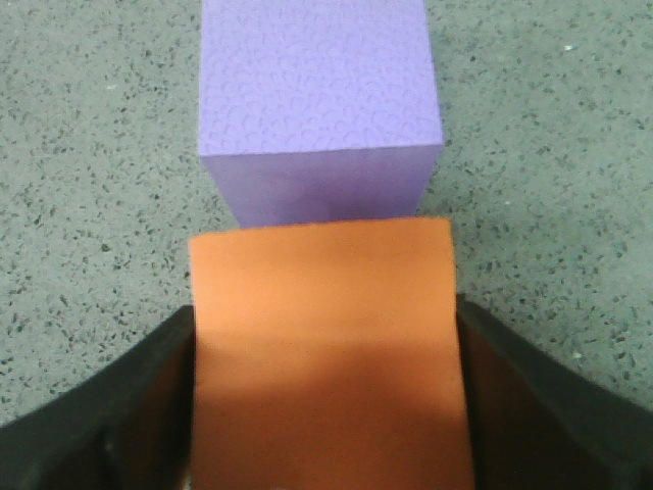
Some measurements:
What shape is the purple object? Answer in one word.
Cube
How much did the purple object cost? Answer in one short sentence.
I can't tell its price from the photo.
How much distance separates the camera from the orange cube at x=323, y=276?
4.1 in
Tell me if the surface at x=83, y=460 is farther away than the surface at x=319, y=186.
no
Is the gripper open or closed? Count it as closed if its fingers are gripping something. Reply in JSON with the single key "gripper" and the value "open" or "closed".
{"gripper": "closed"}
